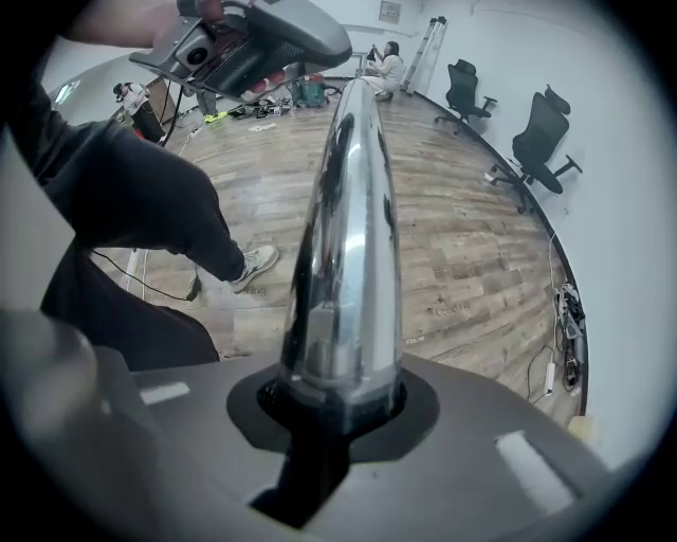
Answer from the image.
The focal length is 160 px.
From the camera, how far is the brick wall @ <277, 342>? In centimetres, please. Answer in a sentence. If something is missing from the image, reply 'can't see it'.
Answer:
can't see it
I'd like to know the distance between the shoe @ <250, 266> and the surface at <427, 147>. In centimetres, please. Tell me briefly. If something is missing from the image, reply 'can't see it'.
Answer:
~176.5cm
Need depth of the surface at <269, 249> from the camera. In centimetres, please. Answer in a sentence.
Answer:
I'd estimate 67.0cm.
I need to know: is the surface at <439, 190> over 43cm from the camera? Answer yes or no.
Answer:
yes
